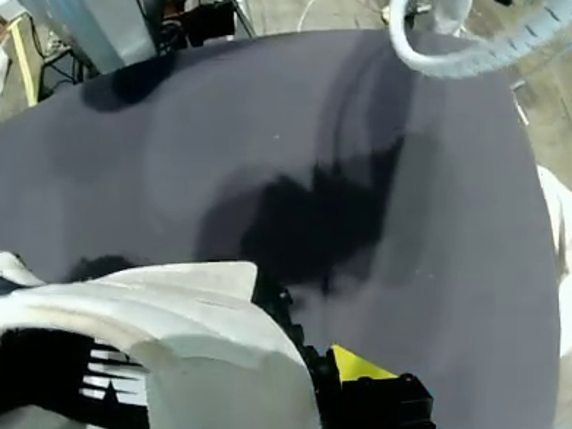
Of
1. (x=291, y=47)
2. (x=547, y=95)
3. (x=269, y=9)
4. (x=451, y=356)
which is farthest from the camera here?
(x=547, y=95)

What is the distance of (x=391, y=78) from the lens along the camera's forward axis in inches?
15.32

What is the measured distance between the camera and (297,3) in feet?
4.21

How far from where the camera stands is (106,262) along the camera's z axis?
0.33 metres

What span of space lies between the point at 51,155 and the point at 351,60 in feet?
1.45

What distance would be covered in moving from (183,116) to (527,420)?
0.74m

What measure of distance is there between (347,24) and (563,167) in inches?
61.13

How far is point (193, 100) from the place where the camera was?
362 mm

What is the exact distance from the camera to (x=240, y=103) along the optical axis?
366mm

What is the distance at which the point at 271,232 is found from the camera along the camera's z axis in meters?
0.34

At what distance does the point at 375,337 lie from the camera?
335 millimetres

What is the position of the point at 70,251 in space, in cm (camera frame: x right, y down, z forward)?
(-27.4, 4.2, 32.2)

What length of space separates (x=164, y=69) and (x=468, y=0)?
1.28 m

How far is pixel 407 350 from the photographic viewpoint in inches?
13.19

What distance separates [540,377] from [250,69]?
674mm

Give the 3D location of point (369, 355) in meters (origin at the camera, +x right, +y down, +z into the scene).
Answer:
(0.098, 0.167, 0.331)

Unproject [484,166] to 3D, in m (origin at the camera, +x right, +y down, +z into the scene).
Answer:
(0.289, -0.075, 0.382)

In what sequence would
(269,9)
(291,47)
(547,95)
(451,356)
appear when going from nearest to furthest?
1. (451,356)
2. (291,47)
3. (269,9)
4. (547,95)

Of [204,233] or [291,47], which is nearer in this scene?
[204,233]

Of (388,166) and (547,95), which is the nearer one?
(388,166)

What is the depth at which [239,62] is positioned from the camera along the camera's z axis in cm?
37.5

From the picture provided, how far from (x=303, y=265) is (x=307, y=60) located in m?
0.27

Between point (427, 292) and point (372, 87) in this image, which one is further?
point (372, 87)
